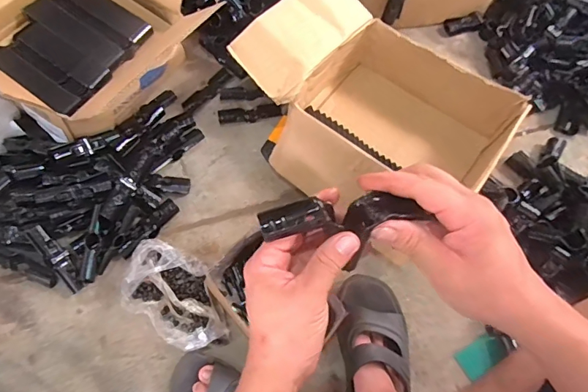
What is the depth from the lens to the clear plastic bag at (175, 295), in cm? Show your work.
Edge pixels: (132, 254), (227, 339)
Real span across the view: about 20.5 cm
Span in the image = sqrt((227 - 132)^2 + (339 - 254)^2) = 127 px
Focal length: about 450 px
Depth = focal length * real span / span in the image = 450 * 20.5 / 127 = 72.6 cm
